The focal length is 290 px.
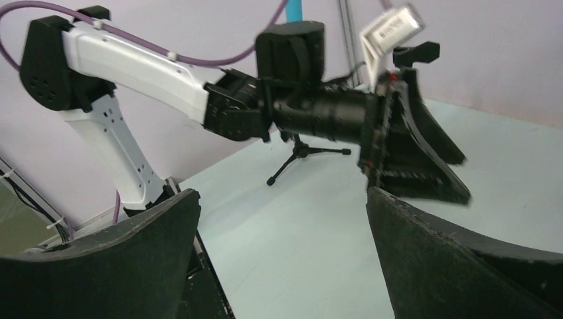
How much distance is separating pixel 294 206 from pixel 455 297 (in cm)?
53.4

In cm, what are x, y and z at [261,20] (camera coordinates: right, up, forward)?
(-6.3, 40.1, 81.7)

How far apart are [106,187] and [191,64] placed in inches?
23.68

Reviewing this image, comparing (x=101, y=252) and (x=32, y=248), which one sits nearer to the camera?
(x=101, y=252)

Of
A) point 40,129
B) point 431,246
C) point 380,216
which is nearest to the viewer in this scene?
point 431,246

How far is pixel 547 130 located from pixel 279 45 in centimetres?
60.4

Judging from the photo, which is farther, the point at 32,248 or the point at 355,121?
the point at 32,248

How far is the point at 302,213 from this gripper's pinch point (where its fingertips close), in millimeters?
442

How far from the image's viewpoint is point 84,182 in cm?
75.3

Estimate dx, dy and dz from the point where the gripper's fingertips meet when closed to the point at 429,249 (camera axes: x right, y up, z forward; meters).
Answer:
(0.045, -0.010, -0.063)

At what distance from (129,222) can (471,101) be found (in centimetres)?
83.7

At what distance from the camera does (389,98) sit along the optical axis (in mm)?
233

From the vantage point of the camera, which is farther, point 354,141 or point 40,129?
point 40,129

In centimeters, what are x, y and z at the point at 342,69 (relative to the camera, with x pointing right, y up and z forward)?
(21.1, 32.6, 101.9)

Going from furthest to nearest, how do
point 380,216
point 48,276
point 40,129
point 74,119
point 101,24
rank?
point 40,129
point 74,119
point 101,24
point 380,216
point 48,276

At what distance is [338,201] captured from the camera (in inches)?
22.77

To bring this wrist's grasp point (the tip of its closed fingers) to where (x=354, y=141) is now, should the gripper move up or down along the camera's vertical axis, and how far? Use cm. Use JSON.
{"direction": "up", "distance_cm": 3.7}

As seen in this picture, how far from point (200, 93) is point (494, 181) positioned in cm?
51.6

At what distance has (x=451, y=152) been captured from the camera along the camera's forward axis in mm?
320

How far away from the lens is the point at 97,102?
39.9 cm

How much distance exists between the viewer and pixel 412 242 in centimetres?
9.8

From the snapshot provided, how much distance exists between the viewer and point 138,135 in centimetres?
77.7

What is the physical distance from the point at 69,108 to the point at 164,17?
1.423 ft

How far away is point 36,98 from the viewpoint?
1.201 feet

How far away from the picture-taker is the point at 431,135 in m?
0.322

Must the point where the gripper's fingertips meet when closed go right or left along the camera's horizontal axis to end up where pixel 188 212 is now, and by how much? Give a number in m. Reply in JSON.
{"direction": "left", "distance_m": 0.043}

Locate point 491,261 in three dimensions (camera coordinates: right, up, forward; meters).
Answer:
(0.045, -0.022, 0.061)
